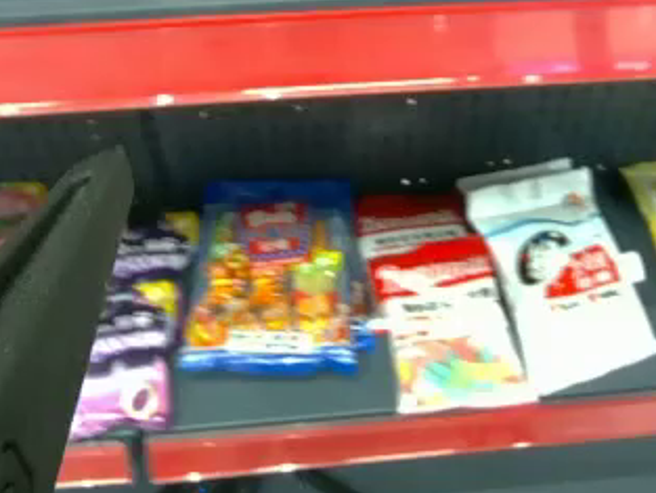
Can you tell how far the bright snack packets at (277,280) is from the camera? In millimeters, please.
The bright snack packets at (277,280) sits about 689 mm away.
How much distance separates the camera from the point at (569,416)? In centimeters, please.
Estimated at 65 cm.
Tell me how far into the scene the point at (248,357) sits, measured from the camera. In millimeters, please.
The depth is 638 mm.
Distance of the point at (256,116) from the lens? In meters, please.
The point at (256,116) sits about 0.72 m away.
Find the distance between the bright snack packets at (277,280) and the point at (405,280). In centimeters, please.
Roughly 13 cm.
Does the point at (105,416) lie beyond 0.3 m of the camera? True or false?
true
